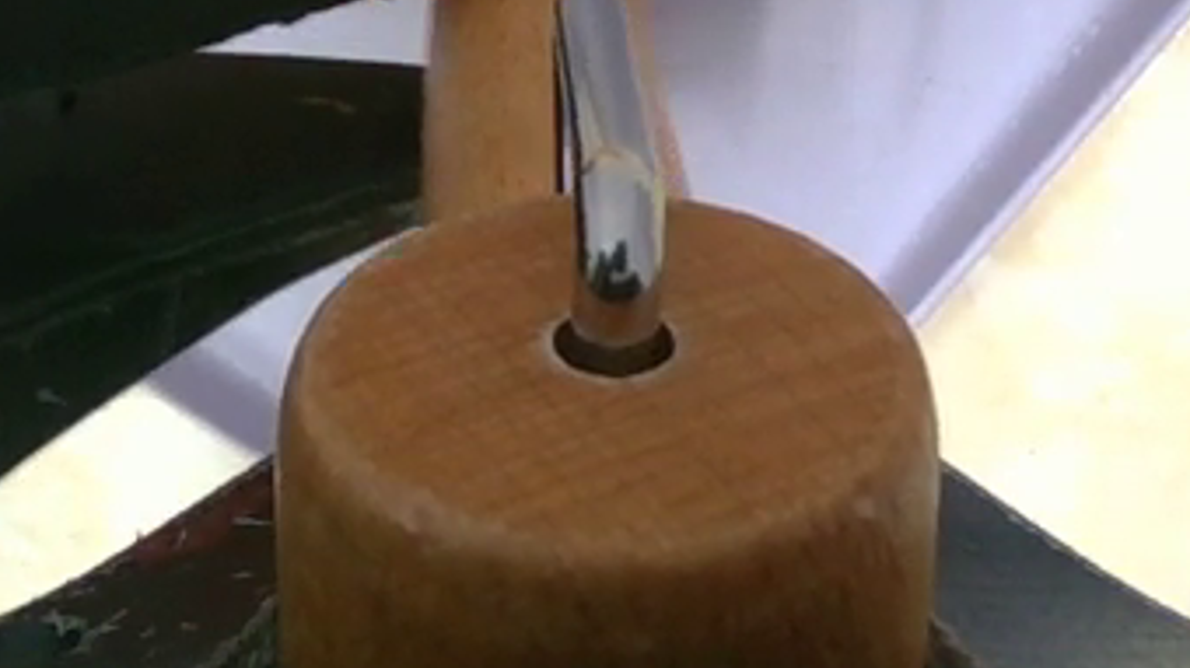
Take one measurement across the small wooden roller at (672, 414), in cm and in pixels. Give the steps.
True span: about 3.3 cm
Edges: (285, 414), (932, 414)
Span in pixels = 932 - 285 = 647 px
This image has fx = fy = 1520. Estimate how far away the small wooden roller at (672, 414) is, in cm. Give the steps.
Depth = focal length * true span / span in pixels = 1520 * 3.3 / 647 = 7.8 cm
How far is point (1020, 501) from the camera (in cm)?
28.1
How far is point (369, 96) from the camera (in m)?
0.173
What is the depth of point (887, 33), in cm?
24.8
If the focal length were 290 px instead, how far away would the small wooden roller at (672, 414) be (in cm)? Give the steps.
Depth = focal length * true span / span in pixels = 290 * 3.3 / 647 = 1.5 cm
